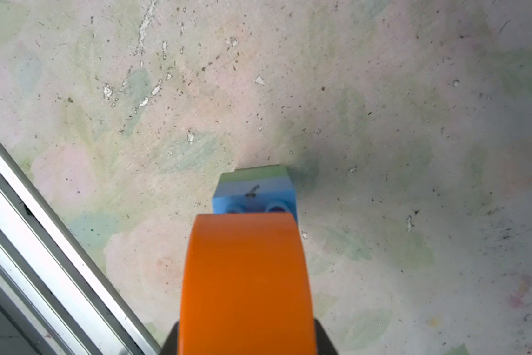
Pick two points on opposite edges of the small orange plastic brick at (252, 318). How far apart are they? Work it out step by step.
Real size ≈ 3.1 cm
Edges: (180, 318), (312, 318)
Size in the image = 312 - 180 = 132 px
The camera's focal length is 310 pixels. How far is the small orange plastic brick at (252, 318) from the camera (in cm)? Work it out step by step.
Distance = focal length × real size / size in the image = 310 × 3.1 / 132 = 7.3 cm
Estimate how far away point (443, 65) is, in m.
0.221
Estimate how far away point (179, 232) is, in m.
0.243
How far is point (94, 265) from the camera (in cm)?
25.0
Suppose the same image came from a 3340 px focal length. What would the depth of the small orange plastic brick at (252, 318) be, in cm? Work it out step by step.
Distance = focal length × real size / size in the image = 3340 × 3.1 / 132 = 78.4 cm
